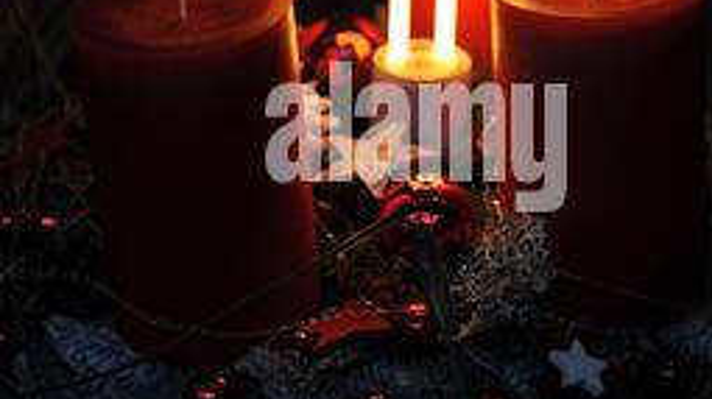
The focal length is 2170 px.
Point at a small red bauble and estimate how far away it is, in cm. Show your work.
Location: (428, 213)
Opposite edges: (383, 207), (473, 219)
Span in pixels = √((473 − 383)² + (219 − 207)²) = 91 px
Actual span ≈ 3.0 cm
Depth = focal length × actual span ÷ span in pixels = 2170 × 3.0 ÷ 91 = 71.5 cm
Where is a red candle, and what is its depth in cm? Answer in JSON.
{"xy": [194, 152], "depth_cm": 70.7}
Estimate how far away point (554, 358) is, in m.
0.706
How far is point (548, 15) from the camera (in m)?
0.713
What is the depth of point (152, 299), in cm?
73.1
